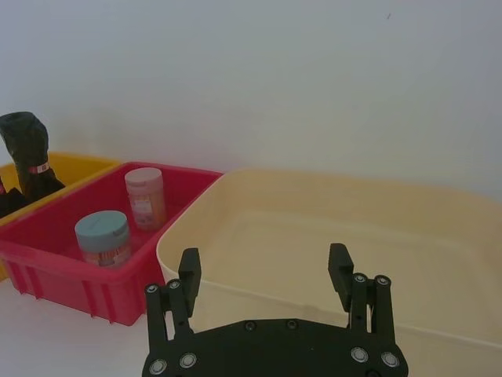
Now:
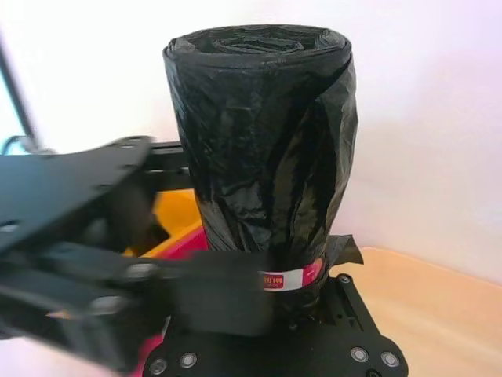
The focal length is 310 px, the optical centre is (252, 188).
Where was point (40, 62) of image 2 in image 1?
out of view
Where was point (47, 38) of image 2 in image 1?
out of view
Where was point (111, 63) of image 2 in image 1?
out of view
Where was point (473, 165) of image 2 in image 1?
[307, 84]
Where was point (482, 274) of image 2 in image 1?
[327, 169]
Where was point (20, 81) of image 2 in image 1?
out of view
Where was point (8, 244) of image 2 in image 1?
out of view
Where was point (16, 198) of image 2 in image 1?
out of view
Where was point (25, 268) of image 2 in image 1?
out of view
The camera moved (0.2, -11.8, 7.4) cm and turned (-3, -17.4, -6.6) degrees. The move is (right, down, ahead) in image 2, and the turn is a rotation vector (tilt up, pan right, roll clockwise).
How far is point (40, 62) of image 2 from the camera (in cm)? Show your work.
Same point in image 1: out of view, so can't triangulate
Depth by eye ≈ 62.7 cm
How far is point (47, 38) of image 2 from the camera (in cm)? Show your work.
Same point in image 1: out of view, so can't triangulate
Depth by eye ≈ 57.6 cm
